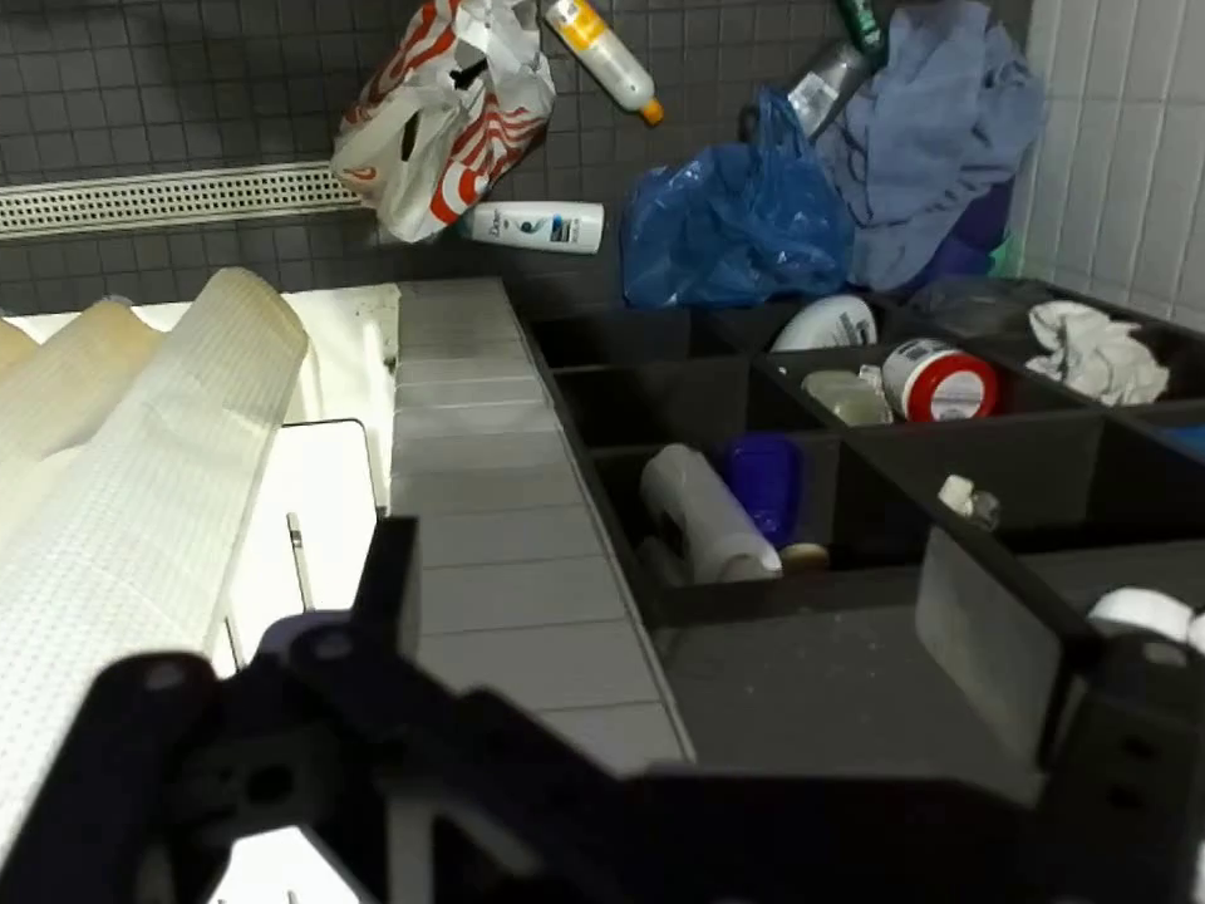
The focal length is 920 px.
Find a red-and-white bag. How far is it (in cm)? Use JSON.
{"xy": [433, 136], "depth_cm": 100.1}
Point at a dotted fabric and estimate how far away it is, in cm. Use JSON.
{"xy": [98, 588], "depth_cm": 56.2}
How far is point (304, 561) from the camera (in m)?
1.02
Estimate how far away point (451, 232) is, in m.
1.38
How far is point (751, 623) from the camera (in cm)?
55.0
